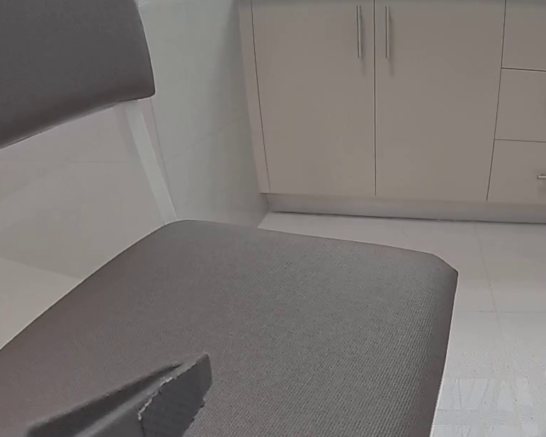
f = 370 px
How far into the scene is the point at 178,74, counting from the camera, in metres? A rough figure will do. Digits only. 0.83
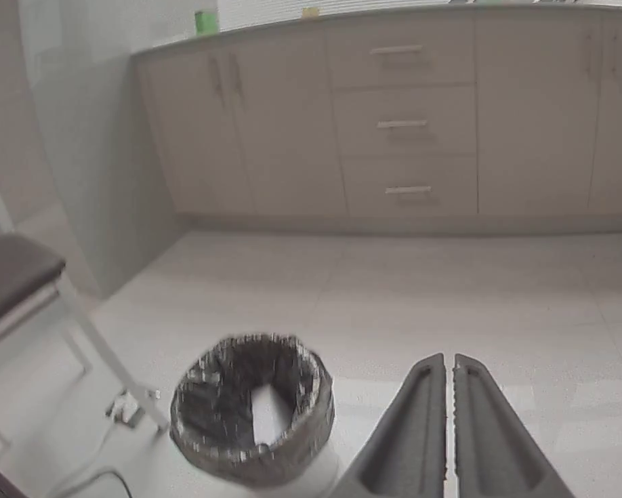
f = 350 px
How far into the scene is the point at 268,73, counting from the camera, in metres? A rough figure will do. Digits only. 1.07
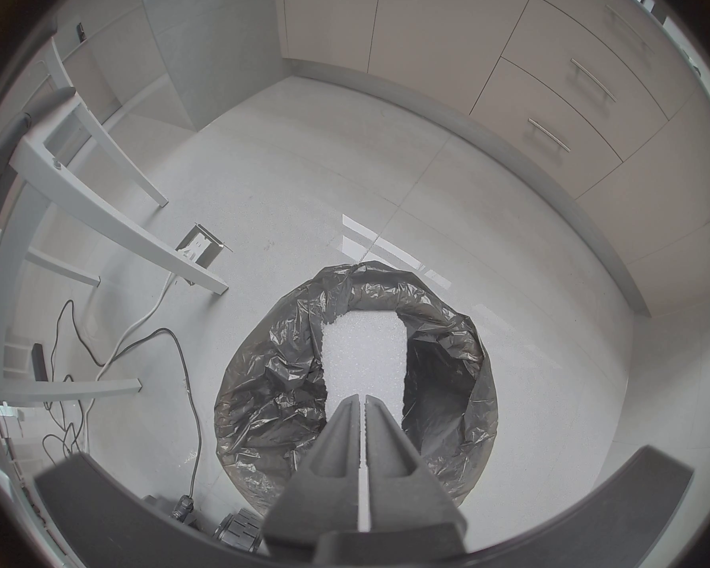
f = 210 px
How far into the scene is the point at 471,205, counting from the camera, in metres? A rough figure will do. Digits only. 0.51
